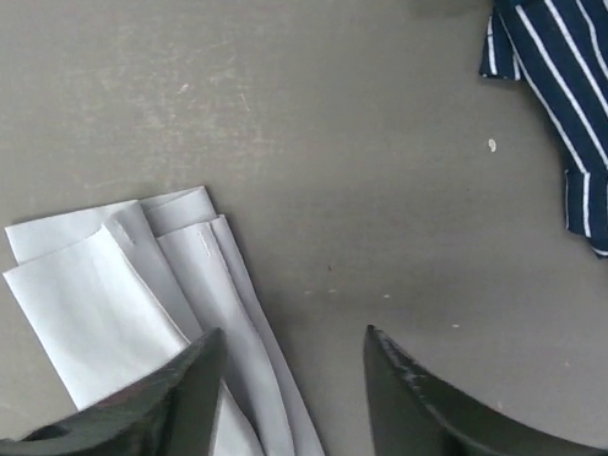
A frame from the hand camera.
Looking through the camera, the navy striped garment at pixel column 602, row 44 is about 12.7 cm away.
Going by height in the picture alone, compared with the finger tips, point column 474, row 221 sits higher.
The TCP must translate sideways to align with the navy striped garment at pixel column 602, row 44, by 8.3 cm to the right.
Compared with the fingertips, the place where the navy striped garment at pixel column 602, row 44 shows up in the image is higher.
